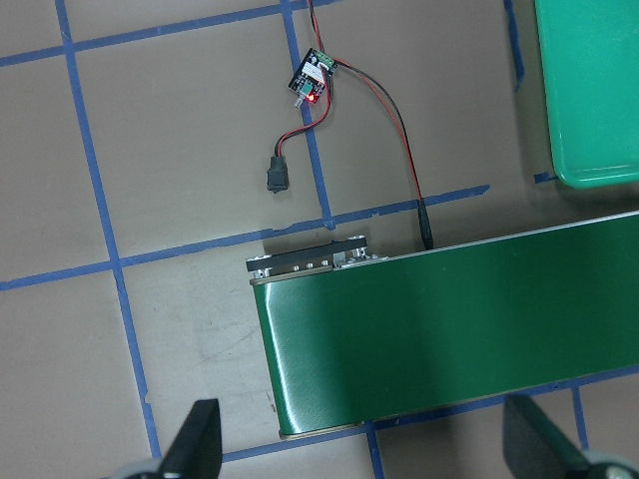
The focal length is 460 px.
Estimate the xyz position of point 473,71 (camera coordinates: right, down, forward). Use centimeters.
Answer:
(16.8, -18.9, 51.4)

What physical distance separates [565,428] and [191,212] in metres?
0.492

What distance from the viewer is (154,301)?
51.2 centimetres

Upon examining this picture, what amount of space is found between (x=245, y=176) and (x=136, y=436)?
31.5cm

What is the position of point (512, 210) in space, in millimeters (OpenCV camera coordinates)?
(214, -35, 521)

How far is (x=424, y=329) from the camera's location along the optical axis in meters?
0.446

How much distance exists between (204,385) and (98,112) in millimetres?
322

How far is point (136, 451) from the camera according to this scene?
20.36 inches

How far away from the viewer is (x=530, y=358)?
45.1 cm

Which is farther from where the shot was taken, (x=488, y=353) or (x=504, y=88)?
(x=504, y=88)

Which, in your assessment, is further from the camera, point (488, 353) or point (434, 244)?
point (434, 244)

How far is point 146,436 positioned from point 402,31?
1.750 ft

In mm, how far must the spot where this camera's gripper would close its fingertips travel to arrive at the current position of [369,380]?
295

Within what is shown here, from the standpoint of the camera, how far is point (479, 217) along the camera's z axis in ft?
1.706

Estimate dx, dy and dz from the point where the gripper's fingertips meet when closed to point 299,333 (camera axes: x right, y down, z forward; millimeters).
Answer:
(-34, 31, 280)

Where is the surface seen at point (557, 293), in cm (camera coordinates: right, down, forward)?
(22.9, 5.1, 45.1)

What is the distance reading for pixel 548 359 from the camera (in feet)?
1.483

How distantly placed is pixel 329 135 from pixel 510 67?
0.215 meters

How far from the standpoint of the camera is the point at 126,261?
50.9 centimetres

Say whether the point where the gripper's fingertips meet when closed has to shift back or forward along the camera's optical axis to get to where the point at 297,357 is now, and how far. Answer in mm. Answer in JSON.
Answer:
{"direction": "forward", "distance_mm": 280}

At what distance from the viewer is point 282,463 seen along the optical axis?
0.523 metres

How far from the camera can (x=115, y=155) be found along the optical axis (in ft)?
1.658

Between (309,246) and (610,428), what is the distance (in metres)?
0.408

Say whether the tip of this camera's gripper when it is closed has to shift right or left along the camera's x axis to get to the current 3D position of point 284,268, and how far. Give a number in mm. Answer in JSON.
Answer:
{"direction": "left", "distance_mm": 50}

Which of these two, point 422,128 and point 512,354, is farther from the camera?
point 422,128
